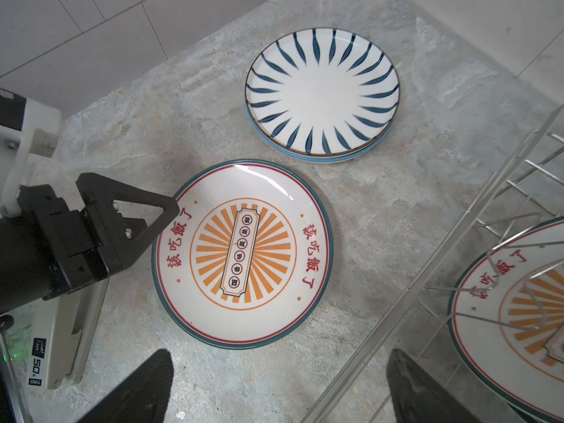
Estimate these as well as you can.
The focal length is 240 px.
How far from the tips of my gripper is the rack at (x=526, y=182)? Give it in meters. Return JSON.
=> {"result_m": 0.382}
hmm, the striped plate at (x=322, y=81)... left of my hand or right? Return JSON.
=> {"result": "right"}
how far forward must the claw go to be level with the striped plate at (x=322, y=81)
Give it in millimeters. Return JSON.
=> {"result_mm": 319}
